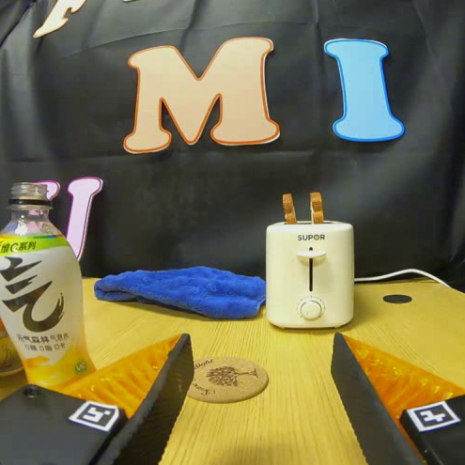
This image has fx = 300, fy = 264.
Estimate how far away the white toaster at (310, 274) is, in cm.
44.7
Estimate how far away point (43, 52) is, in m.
0.731
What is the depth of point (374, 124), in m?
0.668
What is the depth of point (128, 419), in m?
0.068
